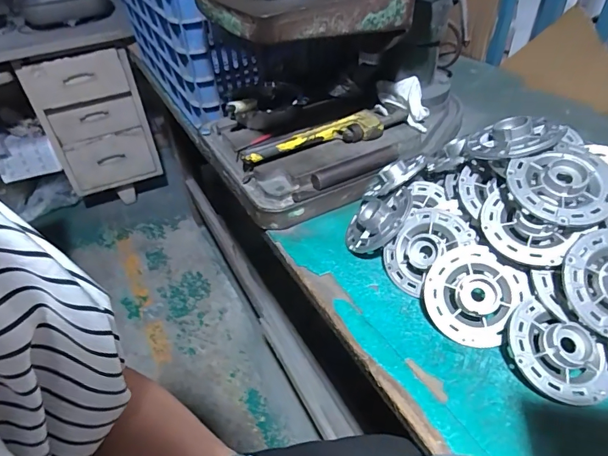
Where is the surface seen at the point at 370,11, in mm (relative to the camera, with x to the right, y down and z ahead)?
(85, -279, 549)

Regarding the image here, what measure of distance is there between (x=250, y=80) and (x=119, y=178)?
1.09m

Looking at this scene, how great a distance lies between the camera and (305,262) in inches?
23.07

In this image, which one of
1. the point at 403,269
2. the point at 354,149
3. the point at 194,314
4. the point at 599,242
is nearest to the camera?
the point at 599,242

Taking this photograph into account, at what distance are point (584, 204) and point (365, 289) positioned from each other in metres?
0.26

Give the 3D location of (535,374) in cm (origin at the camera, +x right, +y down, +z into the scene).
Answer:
(22.9, 14.5, 42.5)

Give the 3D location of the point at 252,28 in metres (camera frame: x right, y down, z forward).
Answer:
(-0.062, -0.239, 0.505)

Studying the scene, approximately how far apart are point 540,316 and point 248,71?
0.67m

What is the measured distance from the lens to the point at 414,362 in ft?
1.52

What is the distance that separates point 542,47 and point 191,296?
4.012 feet

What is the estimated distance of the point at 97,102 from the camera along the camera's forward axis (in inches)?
60.38

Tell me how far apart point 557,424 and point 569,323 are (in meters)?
0.10

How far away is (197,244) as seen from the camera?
166.5cm

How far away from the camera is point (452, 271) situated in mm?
491

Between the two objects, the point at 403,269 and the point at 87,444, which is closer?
the point at 87,444

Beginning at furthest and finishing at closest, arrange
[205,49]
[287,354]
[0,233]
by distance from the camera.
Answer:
1. [287,354]
2. [205,49]
3. [0,233]

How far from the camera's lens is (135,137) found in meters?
1.66

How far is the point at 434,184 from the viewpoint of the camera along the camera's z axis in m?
0.59

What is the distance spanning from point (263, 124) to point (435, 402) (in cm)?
51.1

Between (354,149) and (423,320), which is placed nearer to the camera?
(423,320)

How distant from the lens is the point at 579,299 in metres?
0.43

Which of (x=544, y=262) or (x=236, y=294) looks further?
(x=236, y=294)

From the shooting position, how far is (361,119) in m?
0.70
